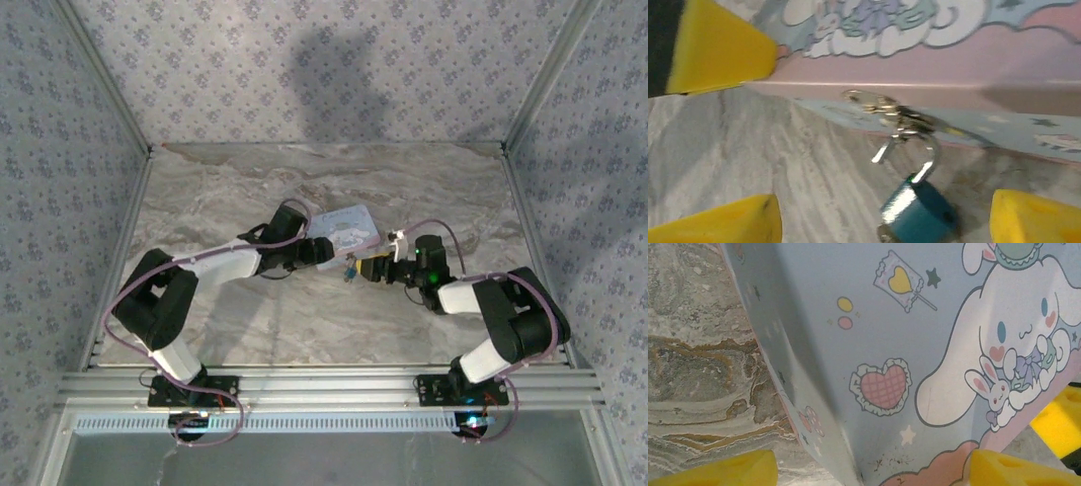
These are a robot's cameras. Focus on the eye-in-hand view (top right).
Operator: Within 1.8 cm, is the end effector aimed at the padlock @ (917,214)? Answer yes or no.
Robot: no
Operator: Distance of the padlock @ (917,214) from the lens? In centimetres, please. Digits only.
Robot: 13.9
